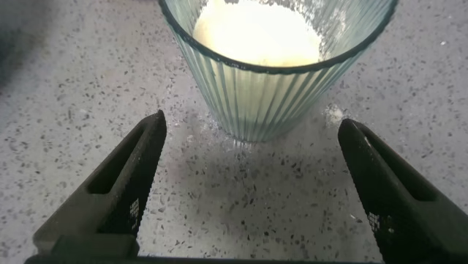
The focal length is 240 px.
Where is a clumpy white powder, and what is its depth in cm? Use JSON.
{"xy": [236, 34], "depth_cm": 12.7}
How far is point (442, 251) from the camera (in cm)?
6.0
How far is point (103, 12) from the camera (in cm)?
21.4
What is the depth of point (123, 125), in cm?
18.2
